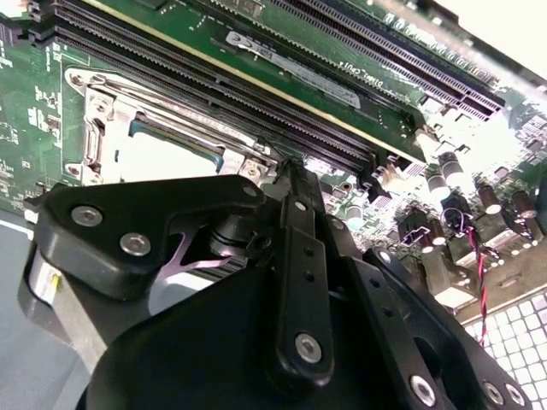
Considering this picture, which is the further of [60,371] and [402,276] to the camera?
[60,371]

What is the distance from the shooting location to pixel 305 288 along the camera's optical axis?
0.260ft

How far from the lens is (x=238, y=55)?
0.101 m

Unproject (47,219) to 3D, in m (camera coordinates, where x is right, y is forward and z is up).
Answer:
(-0.047, 0.070, -0.004)

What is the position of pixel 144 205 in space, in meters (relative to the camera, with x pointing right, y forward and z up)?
(-0.033, 0.086, -0.001)

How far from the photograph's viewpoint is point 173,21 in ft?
0.317

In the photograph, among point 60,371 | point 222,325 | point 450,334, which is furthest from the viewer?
point 60,371

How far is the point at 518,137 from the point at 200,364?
0.147m

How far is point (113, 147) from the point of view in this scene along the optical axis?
155 millimetres

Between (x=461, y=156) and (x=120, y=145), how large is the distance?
15.1 cm

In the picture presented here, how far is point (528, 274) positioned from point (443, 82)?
0.101 metres

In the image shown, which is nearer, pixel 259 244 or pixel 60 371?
pixel 259 244

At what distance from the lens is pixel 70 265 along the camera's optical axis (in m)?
0.071

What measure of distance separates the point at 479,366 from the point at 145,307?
0.084m

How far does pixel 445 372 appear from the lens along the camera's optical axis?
9.1 cm

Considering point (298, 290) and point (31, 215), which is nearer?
point (298, 290)

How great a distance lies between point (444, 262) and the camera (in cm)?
17.5

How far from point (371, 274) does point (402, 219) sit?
9.0 centimetres

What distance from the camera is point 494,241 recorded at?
157mm

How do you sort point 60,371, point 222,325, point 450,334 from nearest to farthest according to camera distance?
1. point 222,325
2. point 450,334
3. point 60,371

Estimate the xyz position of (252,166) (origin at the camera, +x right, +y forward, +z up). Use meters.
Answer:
(-0.009, 0.157, 0.016)

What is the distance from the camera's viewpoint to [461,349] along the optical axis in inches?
3.54

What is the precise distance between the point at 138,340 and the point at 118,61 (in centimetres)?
11.1
